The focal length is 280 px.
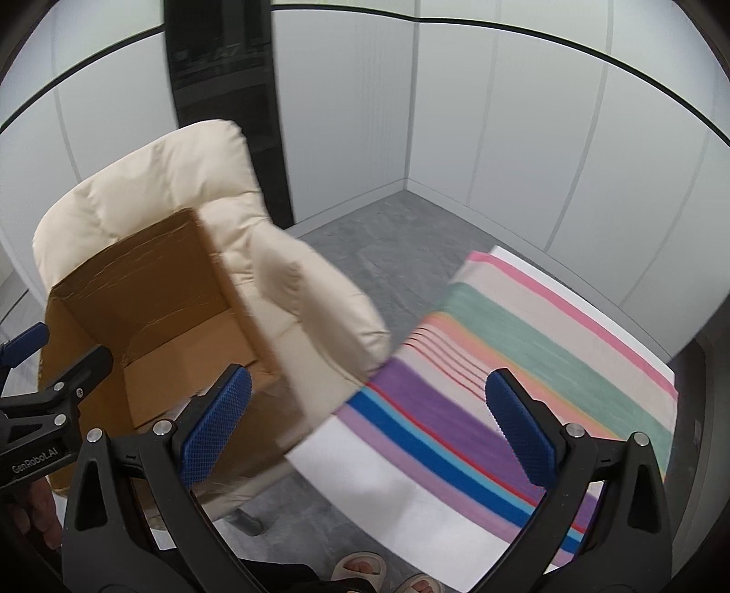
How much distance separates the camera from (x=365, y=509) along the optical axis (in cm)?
24.0

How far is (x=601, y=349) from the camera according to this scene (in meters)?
0.366

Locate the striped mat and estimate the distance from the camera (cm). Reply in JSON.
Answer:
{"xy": [525, 364], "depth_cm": 36.1}

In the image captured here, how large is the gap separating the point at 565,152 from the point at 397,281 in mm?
899

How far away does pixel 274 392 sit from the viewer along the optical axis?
0.599 ft

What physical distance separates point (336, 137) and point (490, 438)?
120.6cm

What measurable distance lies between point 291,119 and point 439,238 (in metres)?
0.855

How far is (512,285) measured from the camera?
47.0 cm

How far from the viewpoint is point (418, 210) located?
1.467 meters

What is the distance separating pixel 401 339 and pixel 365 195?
0.846m

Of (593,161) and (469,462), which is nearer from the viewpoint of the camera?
(469,462)

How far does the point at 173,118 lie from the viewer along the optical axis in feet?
1.972

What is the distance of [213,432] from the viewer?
0.073 m

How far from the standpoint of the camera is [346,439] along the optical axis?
29.8 centimetres

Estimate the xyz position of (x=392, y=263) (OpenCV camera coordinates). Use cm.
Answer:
(10.8, -10.2, 118.7)

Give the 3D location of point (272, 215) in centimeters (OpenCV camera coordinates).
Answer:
(-40.0, -30.7, 112.7)

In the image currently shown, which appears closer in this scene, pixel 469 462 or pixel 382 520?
pixel 382 520

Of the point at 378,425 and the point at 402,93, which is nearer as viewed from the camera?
the point at 378,425
